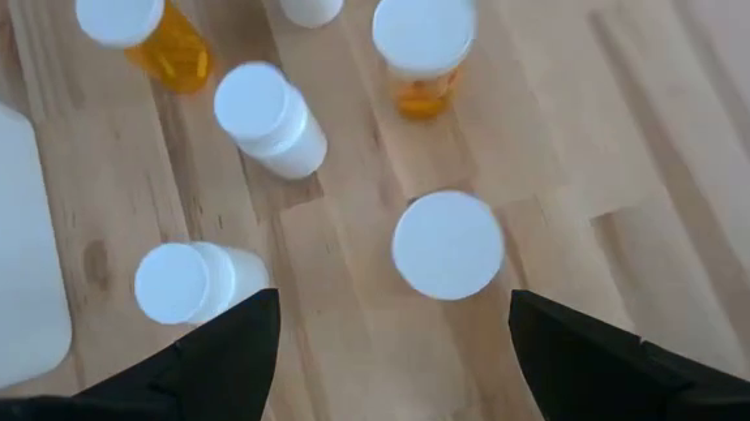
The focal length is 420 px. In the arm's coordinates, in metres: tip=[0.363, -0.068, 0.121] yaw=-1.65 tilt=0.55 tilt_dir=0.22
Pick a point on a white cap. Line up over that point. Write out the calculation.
White cap: pixel (448, 245)
Going straight down, the gripper lands at: (420, 304)
Gap right in the image ~ 0.014 m
Gap up in the image ~ 0.024 m
Image right, in the arm's axes = (cos(yaw), sin(yaw)) = (cos(-1.65), sin(-1.65)) = (-0.079, -0.997)
Image up, in the arm's axes = (-sin(yaw), cos(yaw)) = (0.997, -0.079)
Move = gap right * image right + gap up * image up = 0.014 * (-0.079, -0.997) + 0.024 * (0.997, -0.079) = (0.023, -0.016) m
Target = tip + move = (0.363, -0.068) + (0.023, -0.016) = (0.386, -0.084) m
Distance to move = sqrt(0.023**2 + (-0.016)**2) = 0.028 m
Lined up before the move (within 0.02 m)? 0.028 >= 0.02, so no
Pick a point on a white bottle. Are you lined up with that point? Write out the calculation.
White bottle: pixel (265, 116)
Going straight down, the gripper lands at: (420, 304)
Gap right in the image ~ -0.064 m
Gap up in the image ~ 0.082 m
Image right, in the arm's axes = (cos(yaw), sin(yaw)) = (cos(-1.65), sin(-1.65)) = (-0.079, -0.997)
Image up, in the arm's axes = (-sin(yaw), cos(yaw)) = (0.997, -0.079)
Move = gap right * image right + gap up * image up = -0.064 * (-0.079, -0.997) + 0.082 * (0.997, -0.079) = (0.087, 0.057) m
Target = tip + move = (0.363, -0.068) + (0.087, 0.057) = (0.450, -0.011) m
Distance to move = sqrt(0.087**2 + 0.057**2) = 0.104 m
Lined up (within 0.02 m)? 0.104 >= 0.02, so no
